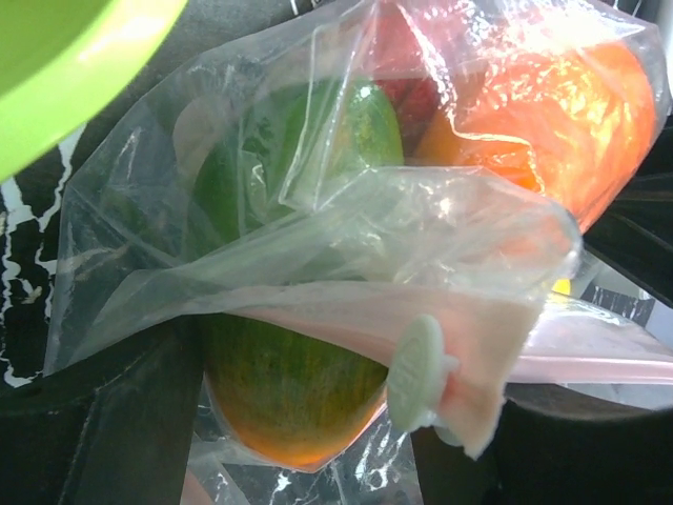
Relative to the camera, pixel (133,118) sits at a depth of 138 millimetres.
Pixel (153,177) has a depth from the camera of 143 millimetres.
distance from pixel (333,155) to pixel (318,321) is roughly 40 millimetres
The estimated depth of pixel (318,321) from the camera is 100 millimetres.
